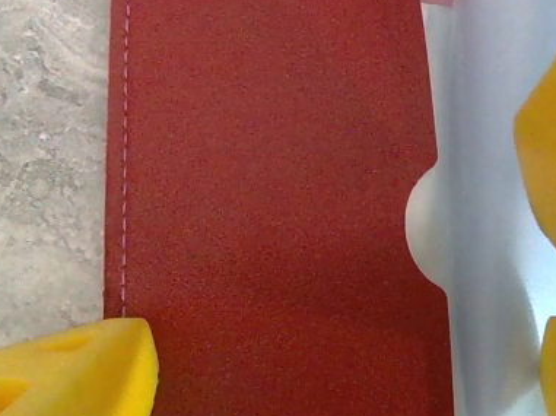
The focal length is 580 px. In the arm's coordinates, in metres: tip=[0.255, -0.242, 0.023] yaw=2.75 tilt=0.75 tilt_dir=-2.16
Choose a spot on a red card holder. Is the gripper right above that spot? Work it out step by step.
Red card holder: pixel (272, 221)
Spot straight below the gripper: (338, 346)
Offset right in the image ~ -0.012 m
Offset up in the image ~ 0.021 m
Image right, in the arm's axes = (cos(yaw), sin(yaw)) = (cos(2.75), sin(2.75)) = (-0.924, 0.382)
Image up, in the arm's axes = (-sin(yaw), cos(yaw)) = (-0.382, -0.924)
Move = offset right * image right + offset up * image up = -0.012 * (-0.924, 0.382) + 0.021 * (-0.382, -0.924) = (0.003, -0.024) m
New position = tip + move = (0.255, -0.242) + (0.003, -0.024) = (0.258, -0.266) m
Length of the move = sqrt(0.003**2 + (-0.024)**2) = 0.024 m
Lined up (within 0.02 m)? 0.024 >= 0.02, so no
